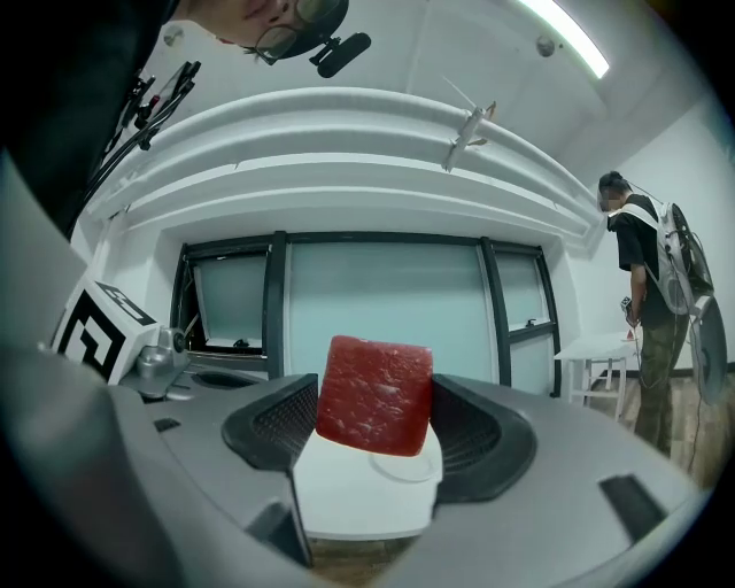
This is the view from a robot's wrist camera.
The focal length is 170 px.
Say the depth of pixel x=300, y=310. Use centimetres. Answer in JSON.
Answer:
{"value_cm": 108.4}
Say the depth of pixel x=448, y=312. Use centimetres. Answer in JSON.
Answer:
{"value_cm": 121.9}
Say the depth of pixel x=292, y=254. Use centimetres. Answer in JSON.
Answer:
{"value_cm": 114.6}
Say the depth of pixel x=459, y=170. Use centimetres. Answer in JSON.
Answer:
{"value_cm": 92.5}
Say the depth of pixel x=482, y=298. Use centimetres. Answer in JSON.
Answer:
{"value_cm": 128.0}
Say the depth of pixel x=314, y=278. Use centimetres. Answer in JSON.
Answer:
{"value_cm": 113.7}
